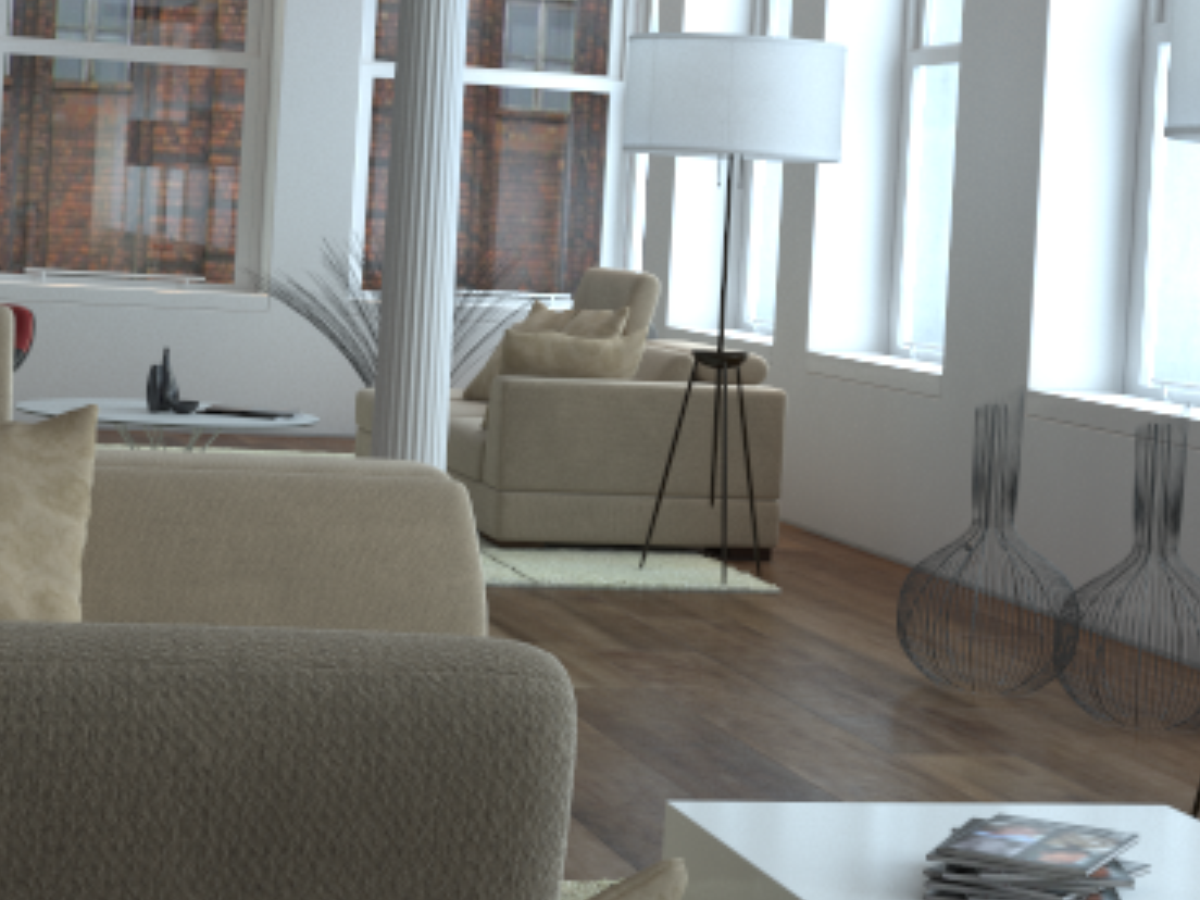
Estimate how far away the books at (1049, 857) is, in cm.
424.0
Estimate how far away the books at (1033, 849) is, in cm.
424.0
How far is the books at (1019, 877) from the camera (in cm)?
425.0
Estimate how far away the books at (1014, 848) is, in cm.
425.0
